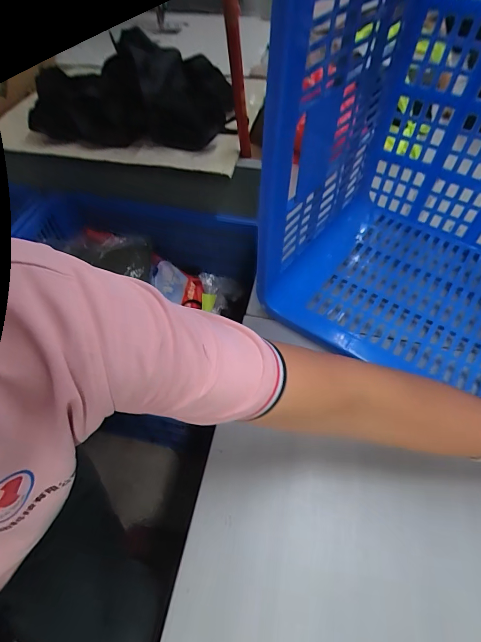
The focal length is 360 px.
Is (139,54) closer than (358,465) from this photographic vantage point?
No

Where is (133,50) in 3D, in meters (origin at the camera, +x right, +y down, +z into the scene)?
(-0.193, -0.488, 0.649)

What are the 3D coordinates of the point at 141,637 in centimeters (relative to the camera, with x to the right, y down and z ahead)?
(-10.2, 32.7, 37.2)

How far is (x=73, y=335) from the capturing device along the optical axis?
0.602 feet

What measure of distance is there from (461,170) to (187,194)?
0.530 meters

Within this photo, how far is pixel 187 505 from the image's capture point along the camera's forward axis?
104.0cm

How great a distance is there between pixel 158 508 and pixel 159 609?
712 millimetres

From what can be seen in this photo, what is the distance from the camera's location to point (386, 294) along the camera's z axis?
1.729 ft

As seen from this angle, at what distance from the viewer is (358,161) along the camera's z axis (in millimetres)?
532

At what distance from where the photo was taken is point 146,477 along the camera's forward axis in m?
1.081

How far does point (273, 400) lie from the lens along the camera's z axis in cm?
27.4

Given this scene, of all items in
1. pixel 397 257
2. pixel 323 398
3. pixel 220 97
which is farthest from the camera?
pixel 220 97

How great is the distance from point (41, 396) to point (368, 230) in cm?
57.3

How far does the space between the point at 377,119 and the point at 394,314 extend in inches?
10.95

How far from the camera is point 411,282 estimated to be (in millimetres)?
543

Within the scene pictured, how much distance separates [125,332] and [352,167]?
457mm

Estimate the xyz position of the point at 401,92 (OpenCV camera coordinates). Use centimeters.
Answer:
(22.6, -32.1, 50.6)

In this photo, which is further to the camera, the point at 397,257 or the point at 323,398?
the point at 397,257

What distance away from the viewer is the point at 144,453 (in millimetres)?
1102

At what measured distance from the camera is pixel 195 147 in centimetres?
77.9

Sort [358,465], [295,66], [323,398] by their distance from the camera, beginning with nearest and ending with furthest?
[323,398]
[295,66]
[358,465]

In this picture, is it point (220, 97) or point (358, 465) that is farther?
point (220, 97)

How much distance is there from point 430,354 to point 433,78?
1.194ft
